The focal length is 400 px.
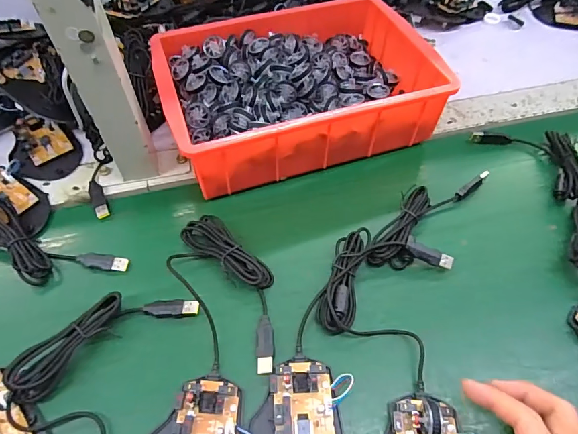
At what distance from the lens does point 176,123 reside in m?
0.37

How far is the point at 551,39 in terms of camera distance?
608 millimetres

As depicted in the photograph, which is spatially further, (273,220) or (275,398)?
(273,220)

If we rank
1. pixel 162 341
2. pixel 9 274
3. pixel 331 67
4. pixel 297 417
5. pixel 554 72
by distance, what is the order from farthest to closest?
pixel 554 72 → pixel 331 67 → pixel 9 274 → pixel 162 341 → pixel 297 417

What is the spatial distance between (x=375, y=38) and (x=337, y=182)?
207mm

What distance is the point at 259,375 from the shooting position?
328mm

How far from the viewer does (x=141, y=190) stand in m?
0.44

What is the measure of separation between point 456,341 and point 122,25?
1.589 feet

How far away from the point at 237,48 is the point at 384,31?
184 millimetres

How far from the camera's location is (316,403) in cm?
31.4

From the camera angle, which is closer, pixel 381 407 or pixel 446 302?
pixel 381 407

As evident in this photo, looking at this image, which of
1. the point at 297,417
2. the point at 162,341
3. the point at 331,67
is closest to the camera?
the point at 297,417

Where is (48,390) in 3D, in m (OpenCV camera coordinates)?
(-0.188, 0.135, 0.315)

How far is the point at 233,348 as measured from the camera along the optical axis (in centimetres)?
34.0

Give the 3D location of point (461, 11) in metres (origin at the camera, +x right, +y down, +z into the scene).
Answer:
(0.260, -0.311, 0.607)

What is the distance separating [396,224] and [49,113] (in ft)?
1.34

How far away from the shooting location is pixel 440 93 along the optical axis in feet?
1.36

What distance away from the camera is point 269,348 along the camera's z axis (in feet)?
1.11

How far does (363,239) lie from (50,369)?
28.7cm

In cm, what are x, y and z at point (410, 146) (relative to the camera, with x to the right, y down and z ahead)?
(14.2, -8.3, 47.4)

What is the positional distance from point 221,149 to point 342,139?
0.13 m

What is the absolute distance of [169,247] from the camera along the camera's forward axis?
1.321ft

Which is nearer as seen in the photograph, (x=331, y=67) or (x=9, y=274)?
(x=9, y=274)
